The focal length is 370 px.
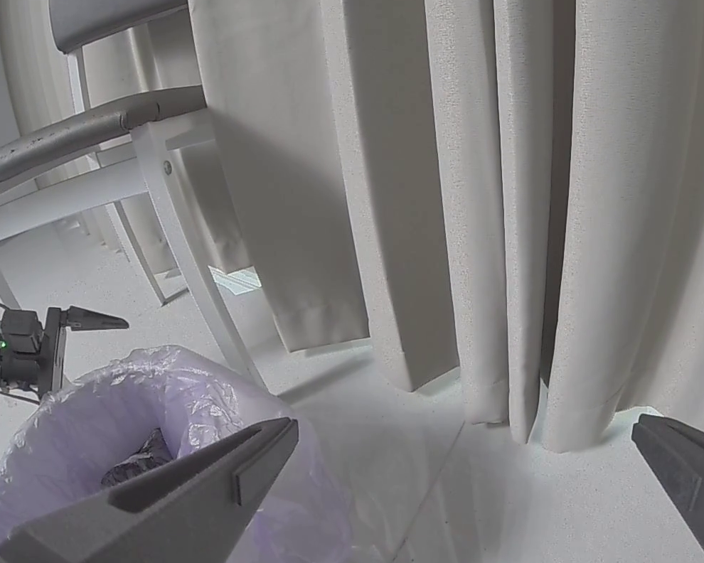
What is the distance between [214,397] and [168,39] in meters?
0.714

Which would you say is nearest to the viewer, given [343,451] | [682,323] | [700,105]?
[700,105]

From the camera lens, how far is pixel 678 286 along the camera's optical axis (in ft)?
0.874

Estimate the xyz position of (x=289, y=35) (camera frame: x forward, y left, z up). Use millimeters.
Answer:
(384, 87, 281)

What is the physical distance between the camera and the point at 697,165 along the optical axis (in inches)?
8.02

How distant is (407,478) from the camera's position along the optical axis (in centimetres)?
43.1

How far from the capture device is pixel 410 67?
0.299 meters

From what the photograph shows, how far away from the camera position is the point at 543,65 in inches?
7.35

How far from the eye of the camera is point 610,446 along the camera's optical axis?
14.58 inches

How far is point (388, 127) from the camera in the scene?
0.325 metres

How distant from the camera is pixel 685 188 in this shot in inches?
8.58

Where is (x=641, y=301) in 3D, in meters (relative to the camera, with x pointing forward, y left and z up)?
(0.248, -0.240, -0.023)

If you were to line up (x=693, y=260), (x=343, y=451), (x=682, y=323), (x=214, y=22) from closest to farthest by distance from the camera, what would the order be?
1. (x=693, y=260)
2. (x=682, y=323)
3. (x=214, y=22)
4. (x=343, y=451)

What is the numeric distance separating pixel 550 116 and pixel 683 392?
13.74 inches

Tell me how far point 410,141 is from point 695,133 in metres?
0.259

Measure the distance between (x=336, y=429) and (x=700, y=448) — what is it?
509mm

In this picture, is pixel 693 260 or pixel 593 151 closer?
pixel 593 151

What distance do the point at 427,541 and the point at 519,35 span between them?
47.5cm

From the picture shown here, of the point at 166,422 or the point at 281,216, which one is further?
the point at 281,216

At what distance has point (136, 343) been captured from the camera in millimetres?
808

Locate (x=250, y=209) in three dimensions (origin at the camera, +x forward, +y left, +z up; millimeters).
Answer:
(508, 141, 95)

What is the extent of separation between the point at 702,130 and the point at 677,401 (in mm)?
308
